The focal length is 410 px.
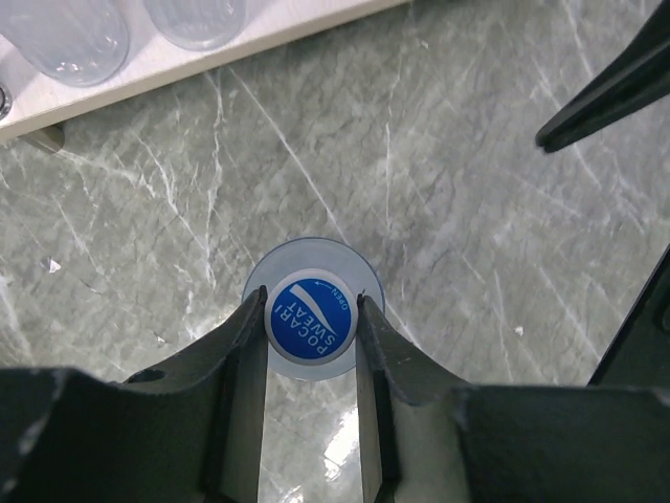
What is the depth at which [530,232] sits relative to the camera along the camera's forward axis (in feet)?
1.156

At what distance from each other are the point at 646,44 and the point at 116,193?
347mm

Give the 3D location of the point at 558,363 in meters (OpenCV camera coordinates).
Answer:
(0.189, 0.092, 0.342)

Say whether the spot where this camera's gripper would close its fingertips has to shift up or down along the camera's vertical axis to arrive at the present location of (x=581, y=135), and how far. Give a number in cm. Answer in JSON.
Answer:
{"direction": "up", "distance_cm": 4.5}

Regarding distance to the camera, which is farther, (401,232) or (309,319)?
(401,232)

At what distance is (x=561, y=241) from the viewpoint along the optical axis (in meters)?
0.353

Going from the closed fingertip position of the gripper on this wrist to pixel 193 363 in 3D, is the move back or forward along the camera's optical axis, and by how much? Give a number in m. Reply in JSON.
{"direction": "back", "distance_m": 0.069}

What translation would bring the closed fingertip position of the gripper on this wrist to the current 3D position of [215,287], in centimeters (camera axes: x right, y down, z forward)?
(-9.0, 0.9, 18.1)

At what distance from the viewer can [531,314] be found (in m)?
0.345

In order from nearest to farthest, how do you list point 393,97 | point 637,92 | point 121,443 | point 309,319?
1. point 121,443
2. point 637,92
3. point 309,319
4. point 393,97

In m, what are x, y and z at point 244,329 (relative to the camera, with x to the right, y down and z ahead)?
(-0.023, 0.019, 0.103)

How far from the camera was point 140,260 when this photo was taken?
329 mm

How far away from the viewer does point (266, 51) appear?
0.354 meters

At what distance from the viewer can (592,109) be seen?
91 millimetres

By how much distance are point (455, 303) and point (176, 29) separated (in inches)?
11.34

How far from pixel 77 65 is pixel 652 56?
301 millimetres

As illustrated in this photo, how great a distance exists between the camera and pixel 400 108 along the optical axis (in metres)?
0.357

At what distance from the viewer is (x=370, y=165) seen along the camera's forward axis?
0.349m

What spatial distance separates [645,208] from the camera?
361 mm

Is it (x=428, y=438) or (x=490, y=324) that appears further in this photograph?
(x=490, y=324)

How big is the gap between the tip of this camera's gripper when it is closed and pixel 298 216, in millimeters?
199

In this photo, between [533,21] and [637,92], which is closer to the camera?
[637,92]

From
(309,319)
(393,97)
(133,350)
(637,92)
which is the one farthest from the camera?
(393,97)

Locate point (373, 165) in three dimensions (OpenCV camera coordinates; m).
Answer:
(0.034, -0.076, 0.350)

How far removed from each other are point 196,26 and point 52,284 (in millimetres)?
226

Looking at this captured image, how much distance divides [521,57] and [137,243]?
374mm

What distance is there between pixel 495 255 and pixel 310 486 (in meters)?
0.312
